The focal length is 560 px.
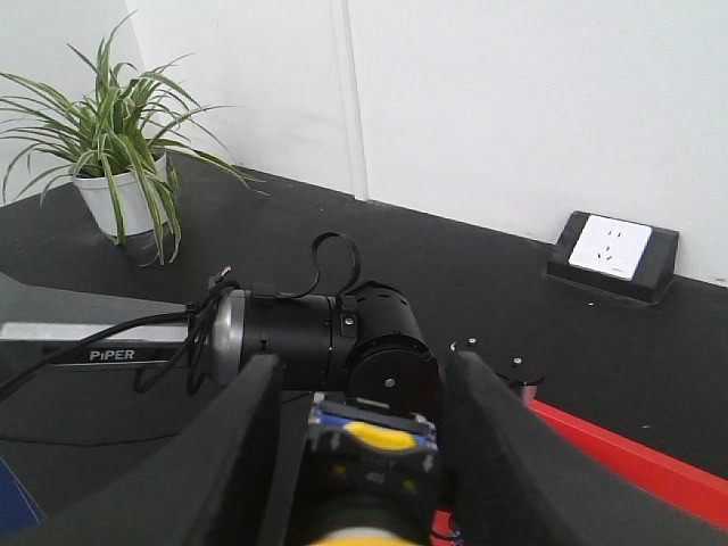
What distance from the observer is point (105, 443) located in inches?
25.19

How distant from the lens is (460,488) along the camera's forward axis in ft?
0.349

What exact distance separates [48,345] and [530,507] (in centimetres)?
27.2

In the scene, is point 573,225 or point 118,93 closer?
point 573,225

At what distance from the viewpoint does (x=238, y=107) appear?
129.7cm

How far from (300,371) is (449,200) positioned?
75.0 cm

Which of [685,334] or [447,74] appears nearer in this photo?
[685,334]

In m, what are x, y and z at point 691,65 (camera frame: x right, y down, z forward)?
(0.392, -0.228, 0.683)

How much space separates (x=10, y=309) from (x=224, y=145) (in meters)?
1.160

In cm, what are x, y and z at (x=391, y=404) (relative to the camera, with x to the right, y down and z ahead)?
(1.5, 8.6, 32.2)

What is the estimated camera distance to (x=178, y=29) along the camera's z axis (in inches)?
51.51

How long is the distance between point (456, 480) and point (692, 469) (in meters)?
0.480

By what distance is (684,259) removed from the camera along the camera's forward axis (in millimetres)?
793

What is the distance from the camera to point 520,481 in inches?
2.93

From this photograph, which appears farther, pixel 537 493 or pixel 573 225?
pixel 573 225

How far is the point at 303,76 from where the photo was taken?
112.0cm

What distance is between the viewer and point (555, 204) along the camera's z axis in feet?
2.897
